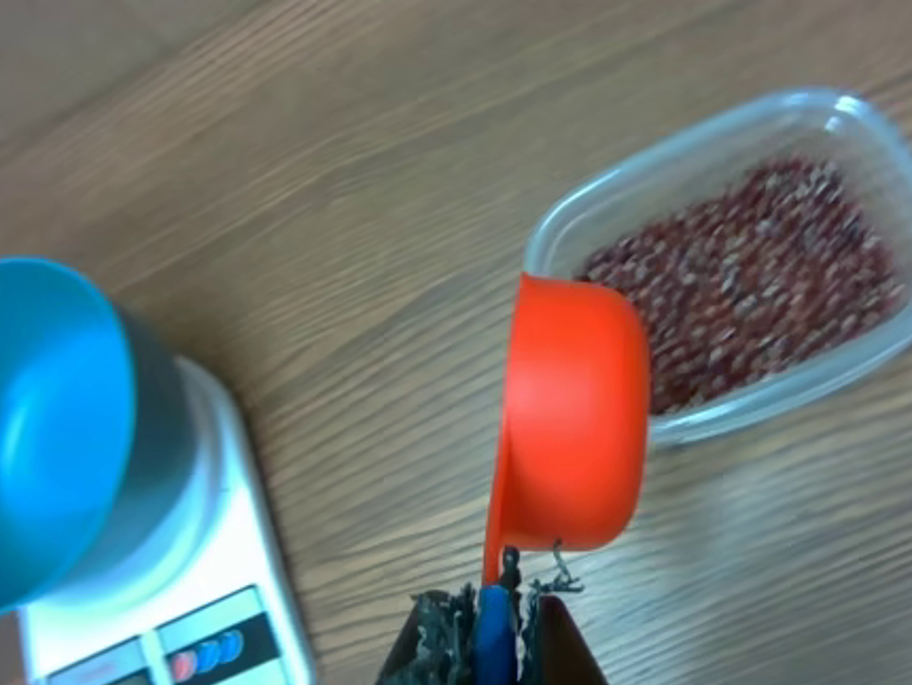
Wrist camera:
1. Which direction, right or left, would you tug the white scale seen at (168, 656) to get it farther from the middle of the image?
left
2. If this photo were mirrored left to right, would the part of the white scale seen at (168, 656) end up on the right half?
yes
